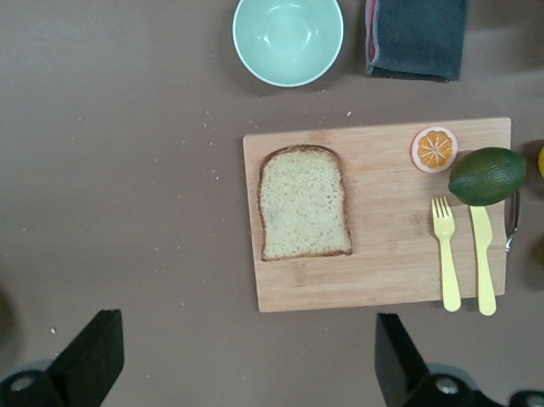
The wooden cutting board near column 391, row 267, relative to the gripper: left side or right side? Reply in plain English. With respect to the fingers, the wooden cutting board is located on the right.
remaining end effector advance to the wooden cutting board? Reply in plain English. In the gripper's forward direction, the gap from the tips to the wooden cutting board measures 38 cm.
Suppose you drive the end effector forward by 50 cm. Would you still come up short of the fork? Reply YES or NO. NO
What's the along-axis gap between the gripper tips and the orange slice? Reply in plain English. The forward distance from the fingertips along the gripper's axis to the orange slice is 36 cm.
In gripper terms, how much left/right and up/down until the tool tip points at the orange slice? Reply in plain English. To face the orange slice head-on, the hand should translate 20 cm right and 4 cm up.
Where is the fork left-right relative to the gripper fingers, and how far? Reply in plain English. Compared with the fingertips, the fork sits off to the side by 22 cm right.
